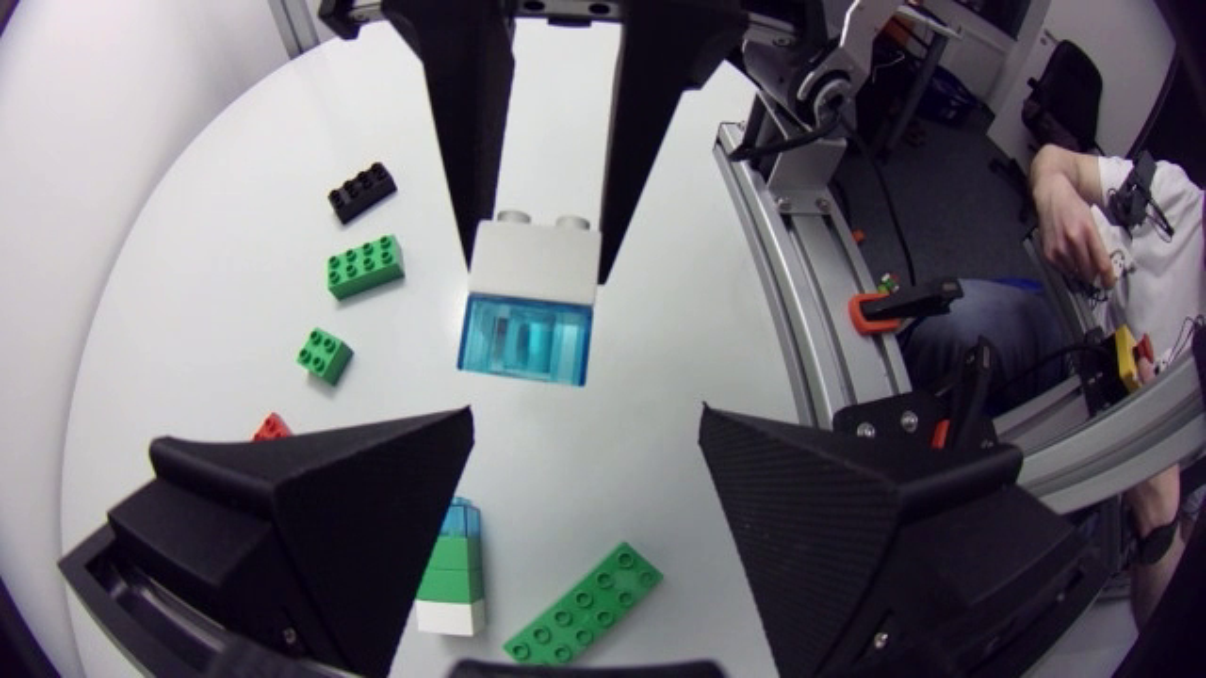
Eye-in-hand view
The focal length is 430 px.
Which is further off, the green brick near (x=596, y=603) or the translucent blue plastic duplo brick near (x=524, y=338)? The green brick.
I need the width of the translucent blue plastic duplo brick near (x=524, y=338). About 0.019 m.
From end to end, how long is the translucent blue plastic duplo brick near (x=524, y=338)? About 0.031 m.
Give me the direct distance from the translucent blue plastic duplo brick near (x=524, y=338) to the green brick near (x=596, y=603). About 0.177 m.
